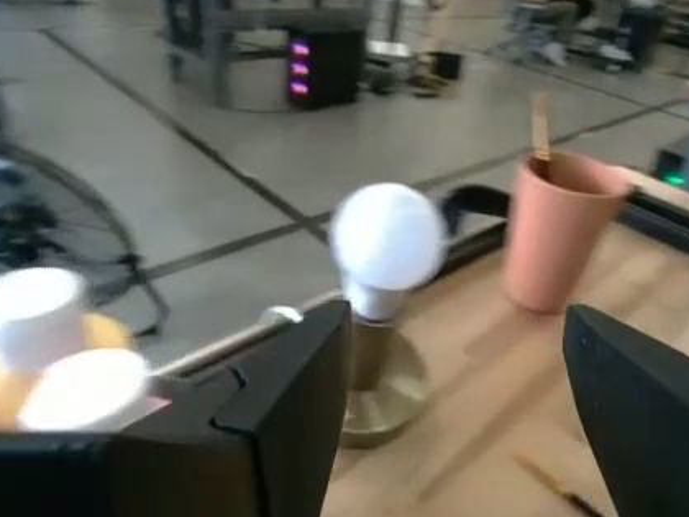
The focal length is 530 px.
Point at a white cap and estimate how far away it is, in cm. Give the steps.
Location: (27, 306)
Endpoints: (27, 269), (27, 373)
Apparent size = 373 − 269 = 104 px
Real size ≈ 3.3 cm
Depth = focal length × real size ÷ apparent size = 530 × 3.3 ÷ 104 = 16.8 cm
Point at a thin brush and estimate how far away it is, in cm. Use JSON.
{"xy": [537, 473], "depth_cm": 32.3}
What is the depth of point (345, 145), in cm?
303.7
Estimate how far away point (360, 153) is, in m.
2.968
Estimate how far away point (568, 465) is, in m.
0.331
